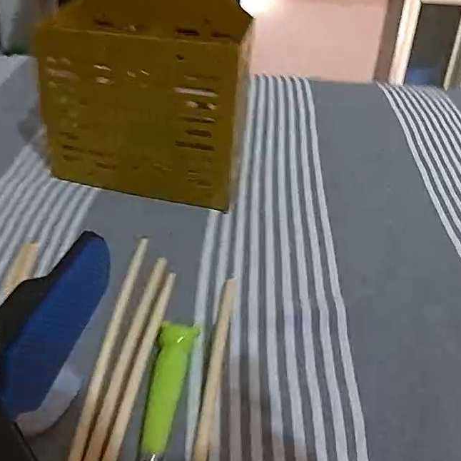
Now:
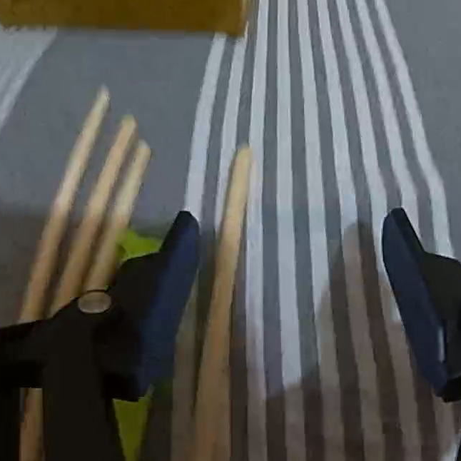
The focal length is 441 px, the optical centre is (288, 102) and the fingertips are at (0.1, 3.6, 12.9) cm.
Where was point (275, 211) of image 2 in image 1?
[247, 316]
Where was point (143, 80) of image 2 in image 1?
[162, 233]
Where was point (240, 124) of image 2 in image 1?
[228, 266]
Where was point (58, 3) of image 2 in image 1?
[102, 171]
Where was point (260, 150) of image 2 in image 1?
[239, 282]
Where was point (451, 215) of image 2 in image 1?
[348, 323]
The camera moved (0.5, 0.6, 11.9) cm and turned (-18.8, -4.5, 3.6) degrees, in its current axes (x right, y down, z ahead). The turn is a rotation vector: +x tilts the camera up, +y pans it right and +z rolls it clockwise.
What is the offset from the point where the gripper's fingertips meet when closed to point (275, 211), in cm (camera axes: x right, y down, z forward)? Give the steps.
In image 1: (247, 316)
Lens distortion: too large to triangulate
Depth ~ 14.1 cm
Right of the camera = (x - centre x) * depth / focal length = (275 - 288) * 14.1 / 441 = -0.4 cm
Down from the camera = (y - centre y) * depth / focal length = (211 - 102) * 14.1 / 441 = 3.5 cm
Offset = (right, down, depth) - fingertips = (-0.4, 3.5, 14.1) - (0.1, 3.6, 12.9) = (-0.5, -0.1, 1.2) cm
Between the fingers? maybe
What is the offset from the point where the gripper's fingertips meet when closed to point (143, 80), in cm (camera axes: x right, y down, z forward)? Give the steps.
In image 1: (162, 233)
Lens distortion: large, but it has little effect on this depth
Corrected for the turn = (162, 233) rotated by (18.8, 4.5, -3.6) degrees = (207, 90)
Disparity in x = 207 - 143 = 64 px
Pixels from centre = 207 - 288 = -81 px
Depth = (focal length * move right - pixels from centre * move ahead) / disparity = (441 * 0.5 - (-81) * 11.9) / 64 = (220.5 - (-963.9)) / 64 = 1184.4 / 64 = 18.5 cm
Right of the camera ~ -6.3 cm
Down from the camera ~ -1.0 cm
Offset = (right, down, depth) - fingertips = (-6.3, -1.0, 18.5) - (0.1, 3.6, 12.9) = (-6.4, -4.6, 5.6) cm
Between the fingers? no
